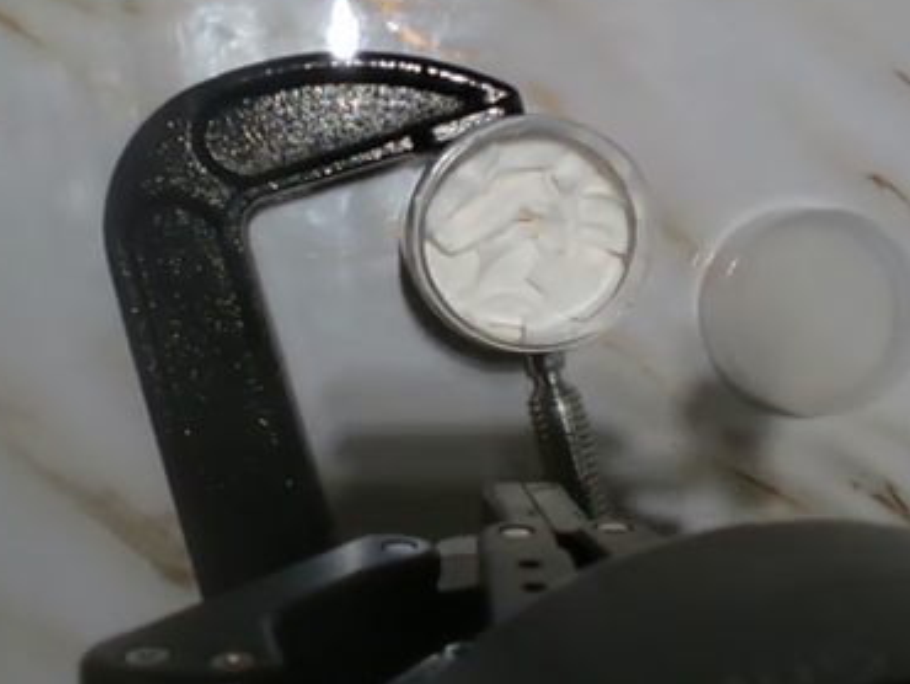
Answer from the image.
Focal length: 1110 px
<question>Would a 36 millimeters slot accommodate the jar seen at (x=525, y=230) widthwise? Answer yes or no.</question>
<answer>No.</answer>
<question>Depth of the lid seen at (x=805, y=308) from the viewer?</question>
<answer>That's 362 millimeters.</answer>
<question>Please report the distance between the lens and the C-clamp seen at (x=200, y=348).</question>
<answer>Maybe 353 millimeters.</answer>
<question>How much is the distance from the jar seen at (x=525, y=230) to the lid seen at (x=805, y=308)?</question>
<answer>Best guess: 116 millimeters.</answer>
